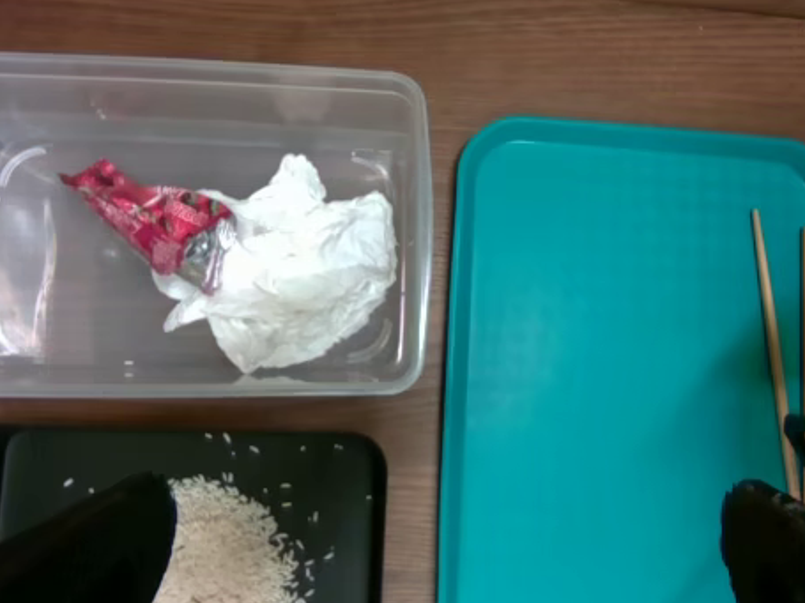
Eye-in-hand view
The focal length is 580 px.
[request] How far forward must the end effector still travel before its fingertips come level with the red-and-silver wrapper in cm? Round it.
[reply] about 27 centimeters
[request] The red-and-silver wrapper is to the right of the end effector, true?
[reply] no
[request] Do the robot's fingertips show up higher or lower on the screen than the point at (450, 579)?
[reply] higher
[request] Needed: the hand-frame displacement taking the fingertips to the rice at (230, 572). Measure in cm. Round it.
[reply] 15 centimeters to the left, 26 centimeters down and 19 centimeters forward
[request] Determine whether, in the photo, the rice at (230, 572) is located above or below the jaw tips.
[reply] below
